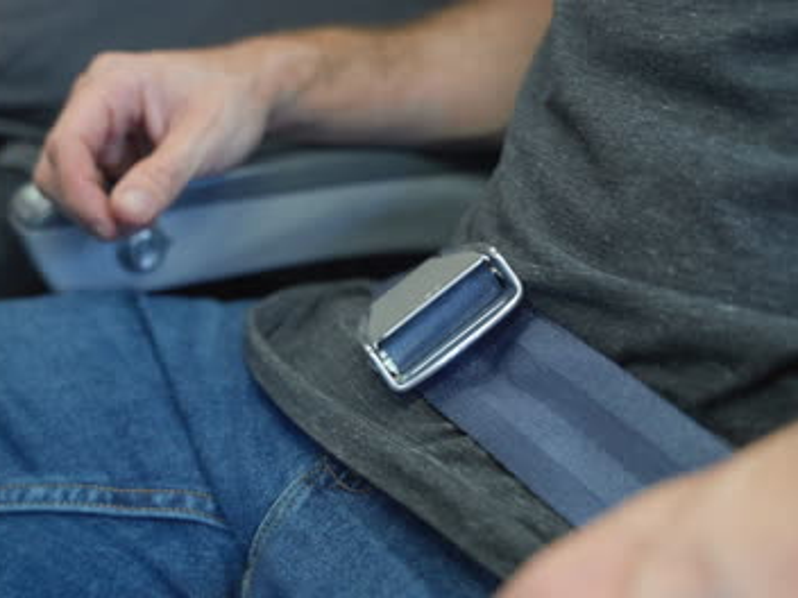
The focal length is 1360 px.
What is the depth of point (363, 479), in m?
0.501
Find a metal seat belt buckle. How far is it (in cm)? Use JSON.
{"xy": [438, 313], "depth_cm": 50.9}
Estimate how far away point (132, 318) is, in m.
0.608
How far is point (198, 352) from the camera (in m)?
0.582
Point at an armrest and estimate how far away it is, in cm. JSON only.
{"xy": [261, 218], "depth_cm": 64.6}
